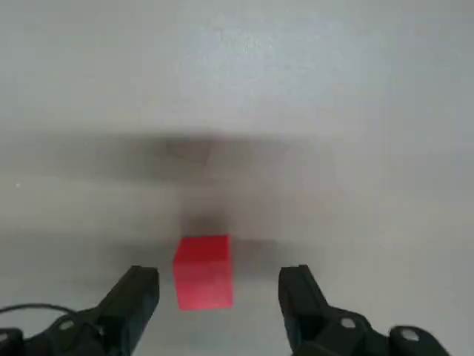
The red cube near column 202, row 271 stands 3.4 centimetres high.
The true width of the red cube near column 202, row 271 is 3.5 centimetres.
